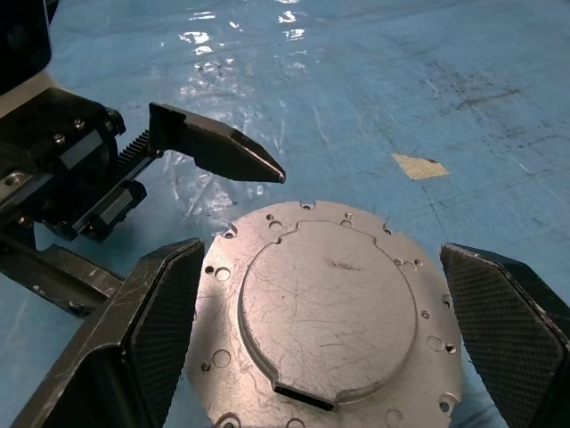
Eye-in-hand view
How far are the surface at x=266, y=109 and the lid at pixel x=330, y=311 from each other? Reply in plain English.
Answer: Taking depth into account, the surface at x=266, y=109 and the lid at pixel x=330, y=311 are 20 cm apart.
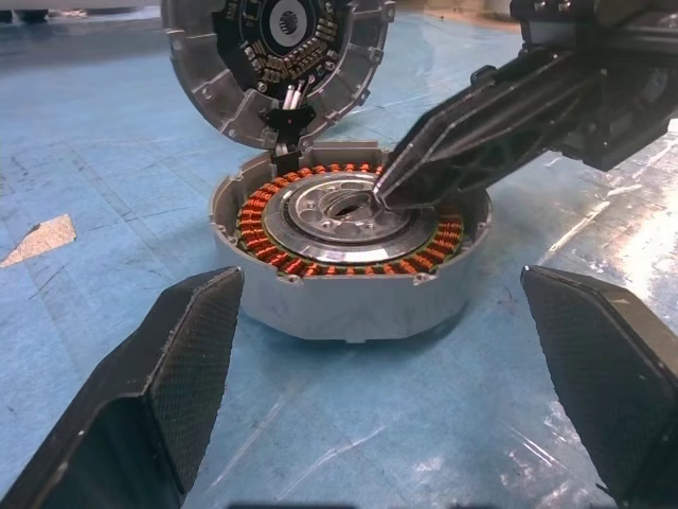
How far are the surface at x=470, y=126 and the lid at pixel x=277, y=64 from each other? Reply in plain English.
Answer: Taking depth into account, the surface at x=470, y=126 and the lid at pixel x=277, y=64 are 9 cm apart.
